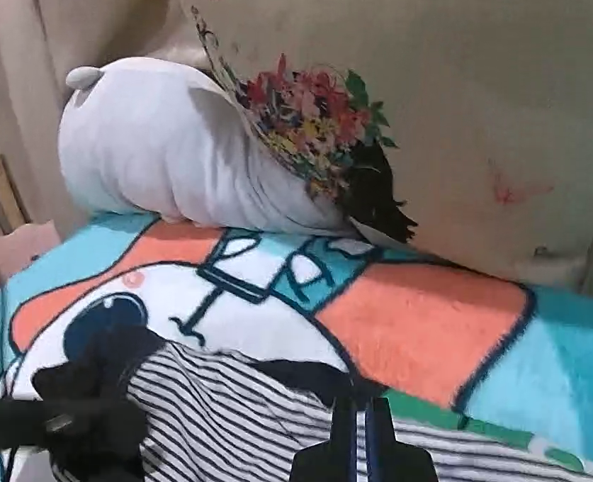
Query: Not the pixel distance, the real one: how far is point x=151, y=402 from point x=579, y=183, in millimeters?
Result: That's roughly 276 millimeters.
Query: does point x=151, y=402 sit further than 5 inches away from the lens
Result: yes
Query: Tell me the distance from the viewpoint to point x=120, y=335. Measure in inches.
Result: Maybe 10.9 inches.
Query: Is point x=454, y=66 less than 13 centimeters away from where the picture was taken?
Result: no
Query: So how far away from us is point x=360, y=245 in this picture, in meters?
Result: The camera is 0.368 meters from point x=360, y=245.
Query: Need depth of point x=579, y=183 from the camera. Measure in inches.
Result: I'd estimate 8.2 inches.
